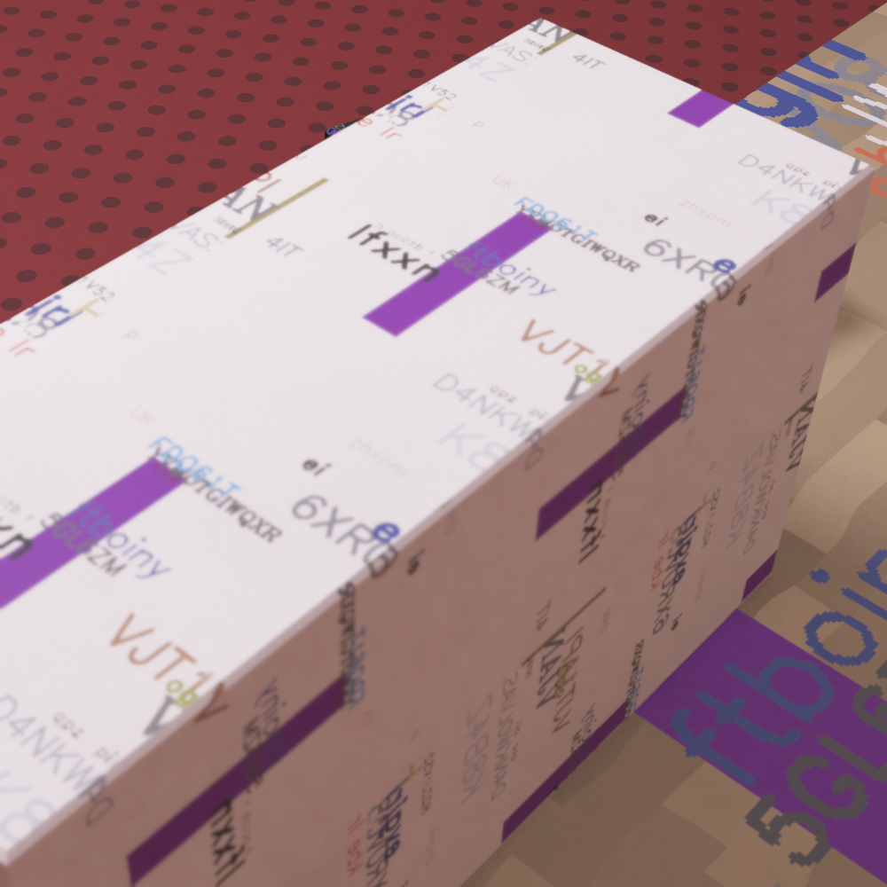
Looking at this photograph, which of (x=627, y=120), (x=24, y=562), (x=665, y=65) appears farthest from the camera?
(x=665, y=65)

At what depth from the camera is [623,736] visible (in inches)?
11.23

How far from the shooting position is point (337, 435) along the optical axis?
0.666ft

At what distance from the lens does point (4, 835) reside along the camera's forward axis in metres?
0.160

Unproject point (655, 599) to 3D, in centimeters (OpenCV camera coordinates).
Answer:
(3.4, 2.5, 26.9)

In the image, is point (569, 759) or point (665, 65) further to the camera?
point (665, 65)

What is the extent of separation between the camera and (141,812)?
17.3 centimetres

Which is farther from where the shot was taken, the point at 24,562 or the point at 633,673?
the point at 633,673

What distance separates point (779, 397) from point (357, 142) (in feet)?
0.259

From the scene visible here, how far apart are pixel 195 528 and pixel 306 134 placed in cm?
24.5

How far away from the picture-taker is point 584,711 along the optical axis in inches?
10.56

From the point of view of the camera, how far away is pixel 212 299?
0.221m

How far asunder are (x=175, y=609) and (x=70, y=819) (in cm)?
2.7

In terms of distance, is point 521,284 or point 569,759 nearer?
point 521,284

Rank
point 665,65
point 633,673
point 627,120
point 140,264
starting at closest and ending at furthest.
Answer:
point 140,264 < point 627,120 < point 633,673 < point 665,65

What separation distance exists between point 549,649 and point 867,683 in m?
0.081

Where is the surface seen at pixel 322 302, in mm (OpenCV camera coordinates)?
(-16, -19, 222)

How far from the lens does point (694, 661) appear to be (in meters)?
0.298

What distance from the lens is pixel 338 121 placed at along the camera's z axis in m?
0.425

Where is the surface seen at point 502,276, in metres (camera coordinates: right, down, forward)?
(0.008, -0.023, 0.228)

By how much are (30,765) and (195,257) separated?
3.34 inches

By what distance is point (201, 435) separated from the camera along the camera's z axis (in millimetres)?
202

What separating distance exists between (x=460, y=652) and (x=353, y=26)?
28.3 centimetres
